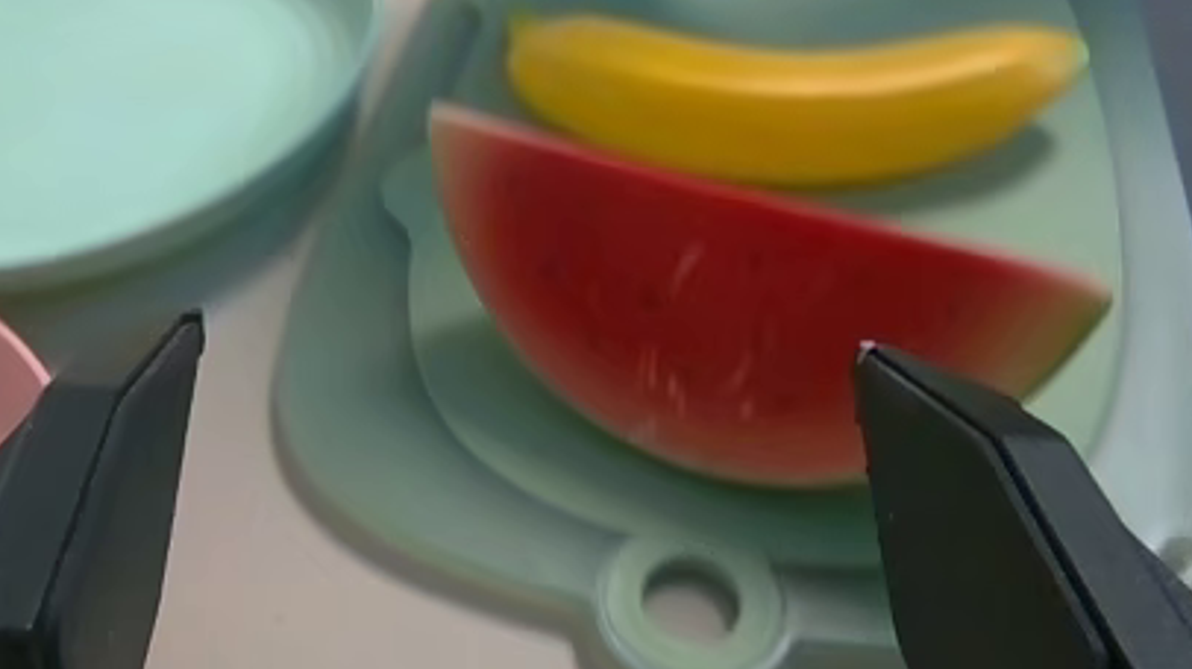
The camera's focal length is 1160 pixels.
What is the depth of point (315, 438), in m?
0.260
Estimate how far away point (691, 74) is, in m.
0.296
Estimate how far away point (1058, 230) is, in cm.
27.4
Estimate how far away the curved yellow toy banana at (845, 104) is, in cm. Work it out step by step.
True size ≈ 13.2 cm
Edges: (520, 96), (1039, 110)
Apparent size = sqrt((1039 - 520)^2 + (110 - 96)^2) = 519 px
Distance = focal length * true size / apparent size = 1160 * 13.2 / 519 = 29.5 cm
